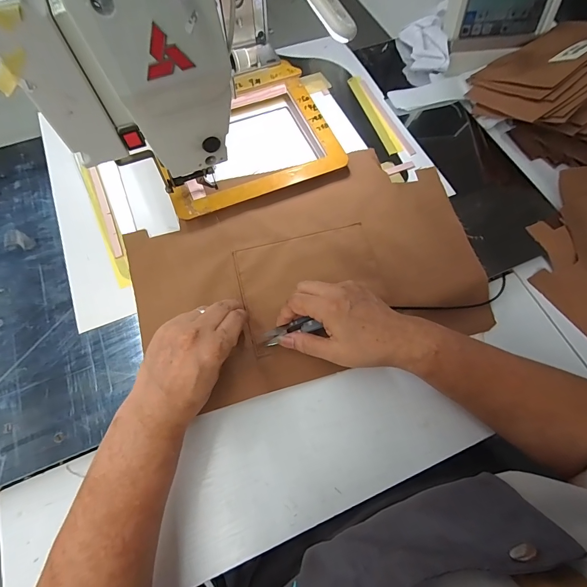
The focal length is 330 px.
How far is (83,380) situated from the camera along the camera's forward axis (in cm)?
35.3

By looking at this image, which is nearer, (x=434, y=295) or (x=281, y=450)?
(x=281, y=450)

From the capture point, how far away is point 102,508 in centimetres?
24.4

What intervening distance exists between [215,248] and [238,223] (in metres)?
0.043

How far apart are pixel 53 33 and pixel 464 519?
1.385 feet

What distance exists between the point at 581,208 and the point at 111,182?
63.1 centimetres

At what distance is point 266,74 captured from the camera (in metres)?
0.490

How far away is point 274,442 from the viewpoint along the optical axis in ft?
1.150

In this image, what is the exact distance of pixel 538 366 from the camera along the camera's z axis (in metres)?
0.309

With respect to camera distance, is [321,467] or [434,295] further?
[434,295]

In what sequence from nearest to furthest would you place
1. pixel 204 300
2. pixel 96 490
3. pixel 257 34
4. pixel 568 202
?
pixel 96 490
pixel 204 300
pixel 568 202
pixel 257 34

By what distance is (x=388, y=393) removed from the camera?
37.2 cm

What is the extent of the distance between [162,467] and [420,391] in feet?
0.881

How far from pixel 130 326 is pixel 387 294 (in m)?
0.301

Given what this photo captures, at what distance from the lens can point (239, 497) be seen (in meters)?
0.334

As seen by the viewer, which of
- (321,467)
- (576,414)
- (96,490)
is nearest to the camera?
(96,490)

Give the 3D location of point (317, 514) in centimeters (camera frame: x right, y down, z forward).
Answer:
(2.3, 21.6, 32.3)

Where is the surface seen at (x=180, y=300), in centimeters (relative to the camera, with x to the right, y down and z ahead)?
(-13.2, 0.8, 38.8)

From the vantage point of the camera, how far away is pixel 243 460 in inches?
13.57

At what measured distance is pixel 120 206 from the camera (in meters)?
0.436

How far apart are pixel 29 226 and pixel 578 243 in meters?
0.709

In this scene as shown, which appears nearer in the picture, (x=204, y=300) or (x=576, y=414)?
(x=576, y=414)

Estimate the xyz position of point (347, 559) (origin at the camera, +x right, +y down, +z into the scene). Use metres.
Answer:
(0.035, 0.174, 0.217)
